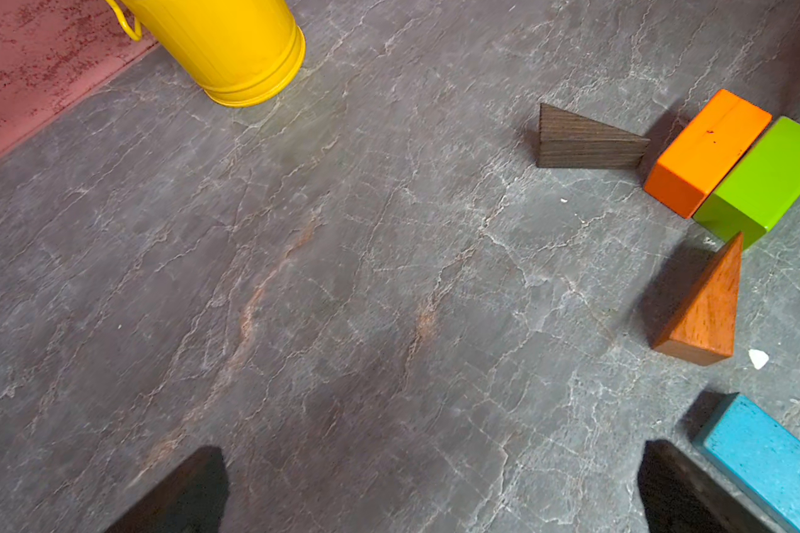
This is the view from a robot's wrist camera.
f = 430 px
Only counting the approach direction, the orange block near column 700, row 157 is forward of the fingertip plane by 15.2 centimetres.
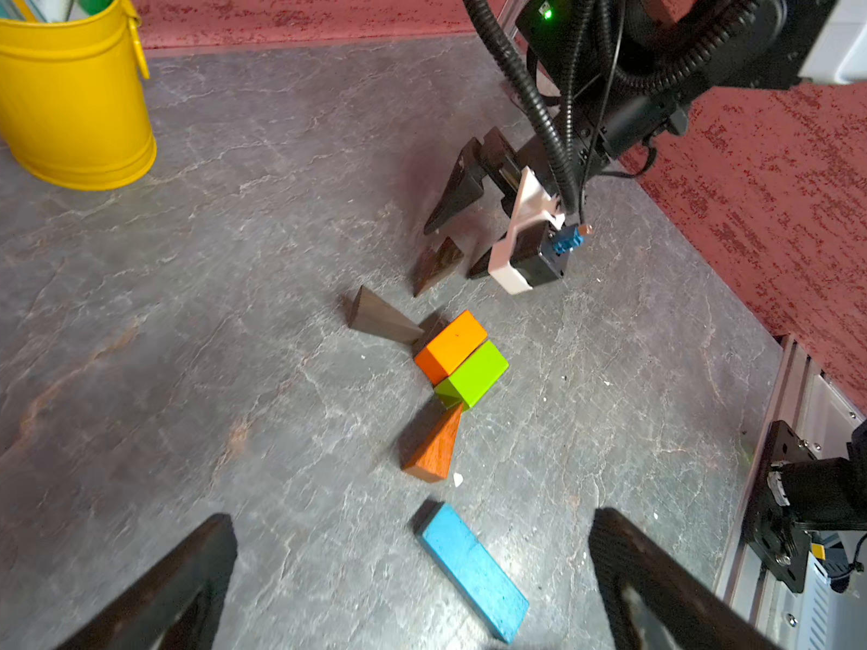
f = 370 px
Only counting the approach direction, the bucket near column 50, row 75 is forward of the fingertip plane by 19.0 centimetres.
